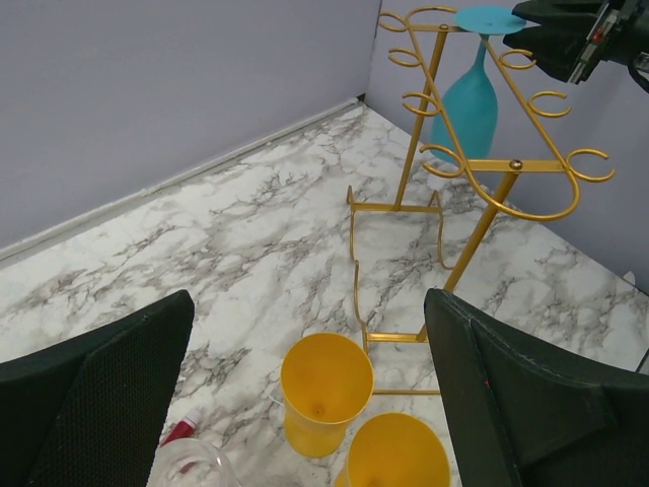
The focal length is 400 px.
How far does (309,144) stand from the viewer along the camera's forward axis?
81.3cm

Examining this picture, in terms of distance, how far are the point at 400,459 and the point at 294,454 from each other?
0.145m

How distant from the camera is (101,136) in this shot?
0.592 meters

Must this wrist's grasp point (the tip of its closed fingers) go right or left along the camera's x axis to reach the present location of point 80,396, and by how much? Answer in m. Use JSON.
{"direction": "left", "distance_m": 0.043}

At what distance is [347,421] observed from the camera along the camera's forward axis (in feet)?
1.089

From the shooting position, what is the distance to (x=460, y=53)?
745 mm

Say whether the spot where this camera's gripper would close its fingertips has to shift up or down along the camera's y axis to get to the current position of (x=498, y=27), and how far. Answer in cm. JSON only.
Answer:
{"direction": "up", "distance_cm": 25.1}

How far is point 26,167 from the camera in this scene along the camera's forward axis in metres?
0.545

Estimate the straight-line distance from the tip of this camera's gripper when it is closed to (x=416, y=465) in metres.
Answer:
0.284

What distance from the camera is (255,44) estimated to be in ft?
2.203

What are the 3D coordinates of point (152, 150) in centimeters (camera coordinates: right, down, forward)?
(-29.6, -16.5, 66.5)

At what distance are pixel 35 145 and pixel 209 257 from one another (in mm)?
275

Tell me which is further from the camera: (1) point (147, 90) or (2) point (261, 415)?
(1) point (147, 90)

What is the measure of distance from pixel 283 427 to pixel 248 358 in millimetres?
99

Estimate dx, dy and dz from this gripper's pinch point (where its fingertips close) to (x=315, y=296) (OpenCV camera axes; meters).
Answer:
(-0.011, 0.053, 0.442)

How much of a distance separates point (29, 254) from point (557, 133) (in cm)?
87.2

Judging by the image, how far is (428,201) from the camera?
29.29 inches

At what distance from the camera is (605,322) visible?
614mm

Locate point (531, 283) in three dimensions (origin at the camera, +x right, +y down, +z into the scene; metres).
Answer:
(0.333, 0.057, 0.647)

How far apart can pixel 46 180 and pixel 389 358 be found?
0.558 meters

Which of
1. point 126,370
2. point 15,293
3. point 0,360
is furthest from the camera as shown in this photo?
point 15,293

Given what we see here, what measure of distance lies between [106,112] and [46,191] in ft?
0.492

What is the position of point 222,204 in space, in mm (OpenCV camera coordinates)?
(-183, -77, 688)

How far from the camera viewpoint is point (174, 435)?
438 mm

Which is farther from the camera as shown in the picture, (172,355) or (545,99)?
(545,99)

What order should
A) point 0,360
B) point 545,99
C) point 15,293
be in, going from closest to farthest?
point 0,360 < point 15,293 < point 545,99
